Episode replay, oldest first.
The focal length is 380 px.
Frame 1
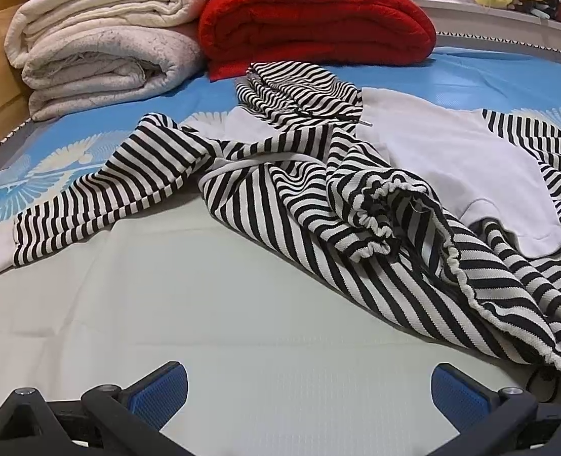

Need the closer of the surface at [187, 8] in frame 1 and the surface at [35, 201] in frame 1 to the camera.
surface at [35, 201] in frame 1
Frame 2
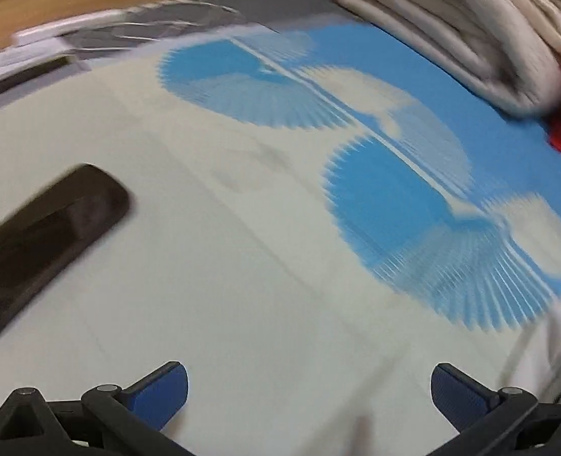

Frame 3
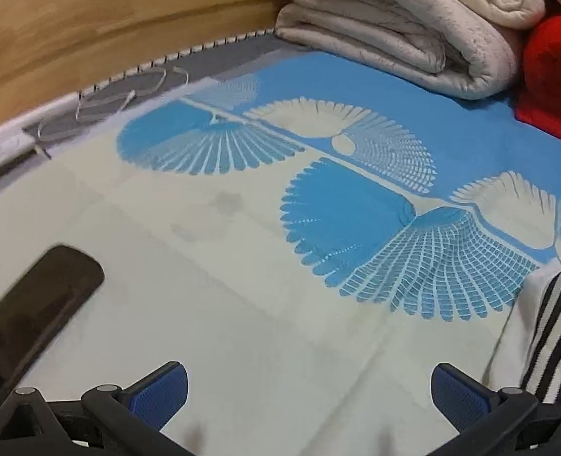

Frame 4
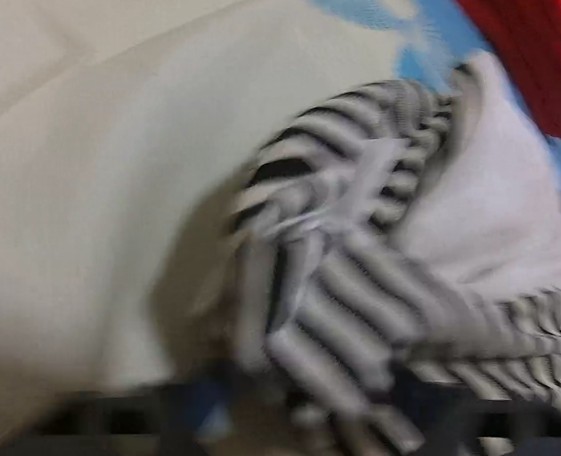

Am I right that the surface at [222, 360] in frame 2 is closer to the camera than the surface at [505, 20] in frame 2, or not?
Yes.
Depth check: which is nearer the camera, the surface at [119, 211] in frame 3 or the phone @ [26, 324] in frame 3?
phone @ [26, 324] in frame 3
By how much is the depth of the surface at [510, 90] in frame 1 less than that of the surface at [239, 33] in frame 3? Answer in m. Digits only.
0.153
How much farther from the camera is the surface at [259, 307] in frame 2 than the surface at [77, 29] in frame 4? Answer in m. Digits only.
0.086
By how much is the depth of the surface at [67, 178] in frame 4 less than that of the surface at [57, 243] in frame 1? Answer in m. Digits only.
0.271
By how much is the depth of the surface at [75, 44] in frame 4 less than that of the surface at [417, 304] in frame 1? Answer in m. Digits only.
0.101
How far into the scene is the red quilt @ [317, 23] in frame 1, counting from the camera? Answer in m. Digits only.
0.800
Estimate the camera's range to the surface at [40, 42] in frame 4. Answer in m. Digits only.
0.153
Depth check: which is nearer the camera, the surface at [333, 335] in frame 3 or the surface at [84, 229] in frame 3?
surface at [333, 335] in frame 3
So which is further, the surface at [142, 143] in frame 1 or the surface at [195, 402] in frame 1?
surface at [142, 143] in frame 1
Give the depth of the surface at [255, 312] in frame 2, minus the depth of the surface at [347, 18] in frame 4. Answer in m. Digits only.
-0.078
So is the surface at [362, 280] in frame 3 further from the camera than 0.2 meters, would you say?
Yes.
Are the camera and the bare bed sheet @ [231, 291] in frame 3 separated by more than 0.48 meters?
No.
